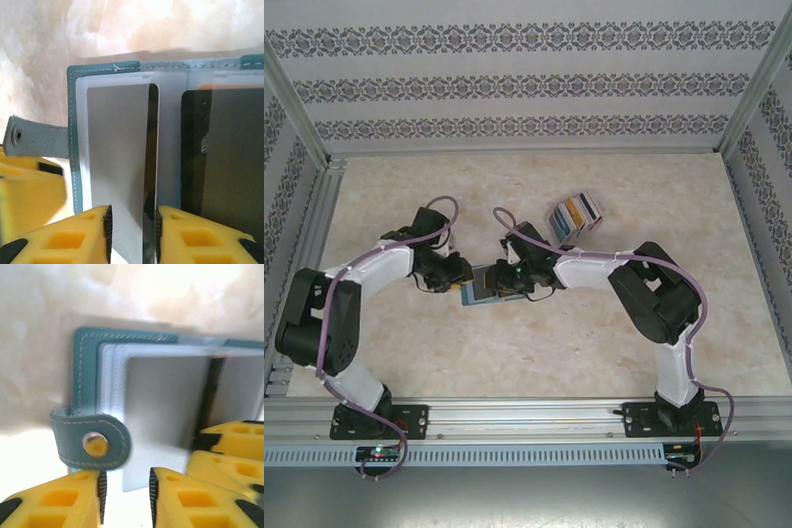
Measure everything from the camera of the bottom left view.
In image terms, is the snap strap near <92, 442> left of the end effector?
yes

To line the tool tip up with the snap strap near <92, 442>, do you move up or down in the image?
up

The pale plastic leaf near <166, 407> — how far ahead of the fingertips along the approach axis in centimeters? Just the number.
5.3

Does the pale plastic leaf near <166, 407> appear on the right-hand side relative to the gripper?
yes

